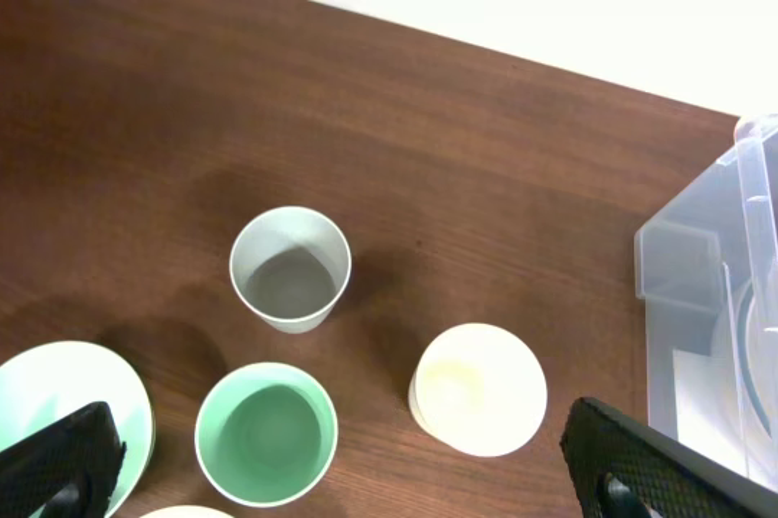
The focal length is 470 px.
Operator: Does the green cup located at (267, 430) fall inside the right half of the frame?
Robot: No.
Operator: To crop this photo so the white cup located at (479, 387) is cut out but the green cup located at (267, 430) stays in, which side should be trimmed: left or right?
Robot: Right.
